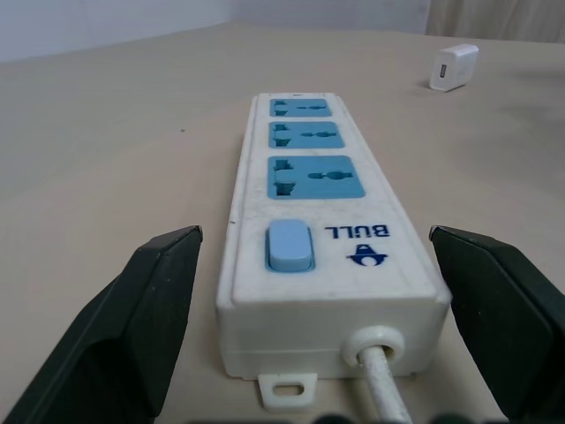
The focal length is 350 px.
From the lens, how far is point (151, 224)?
0.167 m

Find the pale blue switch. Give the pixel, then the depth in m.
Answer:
[290, 246], 0.088 m

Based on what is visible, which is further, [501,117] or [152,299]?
[501,117]

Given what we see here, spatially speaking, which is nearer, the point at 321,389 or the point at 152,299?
the point at 152,299

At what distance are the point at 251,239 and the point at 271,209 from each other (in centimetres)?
1.6

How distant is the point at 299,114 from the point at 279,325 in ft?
0.432

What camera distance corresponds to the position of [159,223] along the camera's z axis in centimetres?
16.8

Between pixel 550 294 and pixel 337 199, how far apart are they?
63 millimetres

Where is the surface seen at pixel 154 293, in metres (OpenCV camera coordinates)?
(-0.025, 0.016, 0.069)

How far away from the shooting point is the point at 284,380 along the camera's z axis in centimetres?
9.6

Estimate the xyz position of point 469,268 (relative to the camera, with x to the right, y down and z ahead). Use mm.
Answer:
(45, 13, 83)

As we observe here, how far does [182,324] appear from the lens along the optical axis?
0.088 meters

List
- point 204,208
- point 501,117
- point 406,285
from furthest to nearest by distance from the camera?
point 501,117 → point 204,208 → point 406,285

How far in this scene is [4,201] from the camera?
0.614 ft

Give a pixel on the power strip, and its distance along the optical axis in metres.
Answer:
[327, 238], 0.097 metres

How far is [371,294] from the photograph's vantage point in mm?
81

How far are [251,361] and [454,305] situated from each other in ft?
0.183

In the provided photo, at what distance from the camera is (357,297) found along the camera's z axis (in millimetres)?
80

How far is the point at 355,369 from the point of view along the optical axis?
0.315 feet
